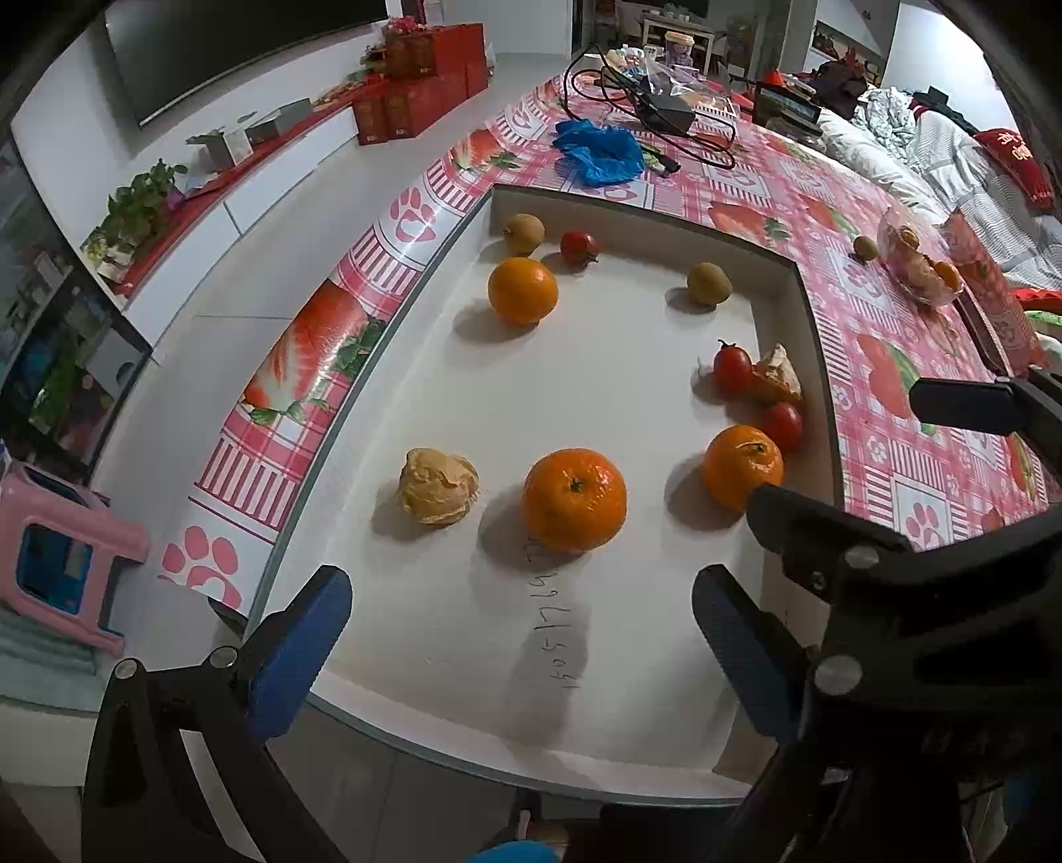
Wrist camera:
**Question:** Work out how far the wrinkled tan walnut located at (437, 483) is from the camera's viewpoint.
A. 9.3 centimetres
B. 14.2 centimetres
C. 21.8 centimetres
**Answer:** B.

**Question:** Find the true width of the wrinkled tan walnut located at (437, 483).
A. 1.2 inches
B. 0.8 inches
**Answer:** A.

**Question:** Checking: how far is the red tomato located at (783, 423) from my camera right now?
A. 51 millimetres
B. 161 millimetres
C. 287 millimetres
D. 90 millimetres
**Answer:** B.

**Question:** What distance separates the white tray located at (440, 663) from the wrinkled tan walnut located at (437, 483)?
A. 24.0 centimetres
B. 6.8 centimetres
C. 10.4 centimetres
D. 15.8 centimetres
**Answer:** B.

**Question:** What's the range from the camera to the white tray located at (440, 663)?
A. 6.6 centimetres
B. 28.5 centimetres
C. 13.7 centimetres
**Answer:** C.

